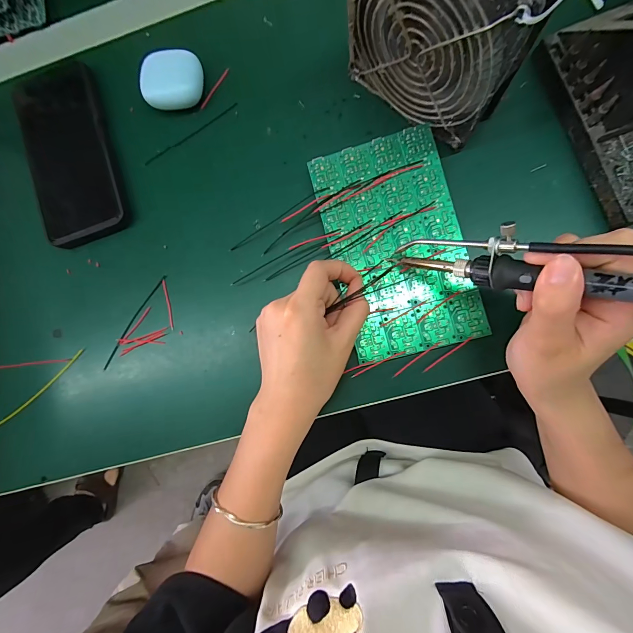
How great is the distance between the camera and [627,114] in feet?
0.748

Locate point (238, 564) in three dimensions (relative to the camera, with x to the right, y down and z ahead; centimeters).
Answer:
(-6.0, 18.8, 24.9)

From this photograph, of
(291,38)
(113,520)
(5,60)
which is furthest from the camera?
(113,520)

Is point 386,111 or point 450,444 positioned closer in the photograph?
point 386,111

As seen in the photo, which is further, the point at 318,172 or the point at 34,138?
the point at 34,138

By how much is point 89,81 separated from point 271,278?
0.254m

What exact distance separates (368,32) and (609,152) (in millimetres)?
206

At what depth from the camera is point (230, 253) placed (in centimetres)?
29.1

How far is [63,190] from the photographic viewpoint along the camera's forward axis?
1.009ft

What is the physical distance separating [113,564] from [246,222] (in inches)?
52.39

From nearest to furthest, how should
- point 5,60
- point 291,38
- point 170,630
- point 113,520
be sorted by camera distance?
point 170,630 → point 291,38 → point 5,60 → point 113,520

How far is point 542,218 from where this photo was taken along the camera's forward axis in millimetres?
261

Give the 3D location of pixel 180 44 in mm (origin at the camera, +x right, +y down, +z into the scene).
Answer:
(-127, -254, 305)

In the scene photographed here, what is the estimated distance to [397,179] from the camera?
264 mm

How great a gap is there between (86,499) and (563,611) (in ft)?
4.188

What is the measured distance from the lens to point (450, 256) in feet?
0.838

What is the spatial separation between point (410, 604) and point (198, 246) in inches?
11.74

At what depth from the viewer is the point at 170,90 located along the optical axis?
28.6 cm

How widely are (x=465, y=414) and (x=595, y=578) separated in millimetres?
230

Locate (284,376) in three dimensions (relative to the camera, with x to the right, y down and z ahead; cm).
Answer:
(-2.3, 4.2, 22.8)

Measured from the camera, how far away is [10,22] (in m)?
0.326

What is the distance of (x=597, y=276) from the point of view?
164mm

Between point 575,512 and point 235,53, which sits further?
point 235,53
